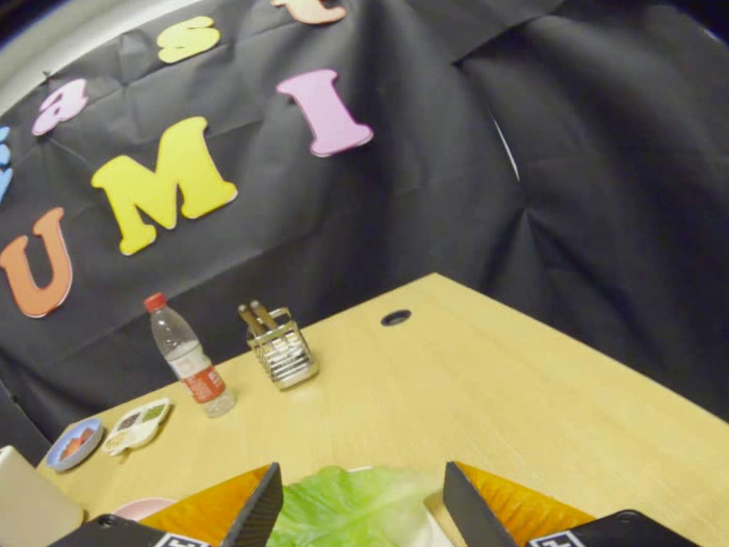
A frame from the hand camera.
distance from camera to the spot at pixel (393, 69): 77.4 cm
estimated depth of the spot at pixel (510, 411): 26.6 cm
depth of the spot at pixel (485, 284): 90.9 cm
